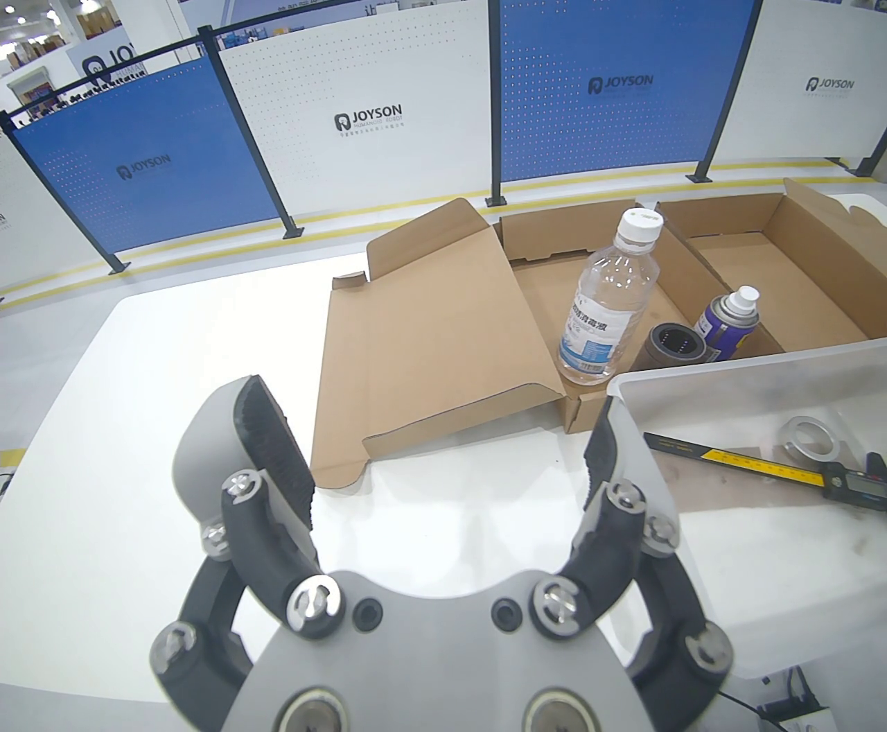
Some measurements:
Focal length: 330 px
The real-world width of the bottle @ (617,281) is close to 6.0 centimetres.
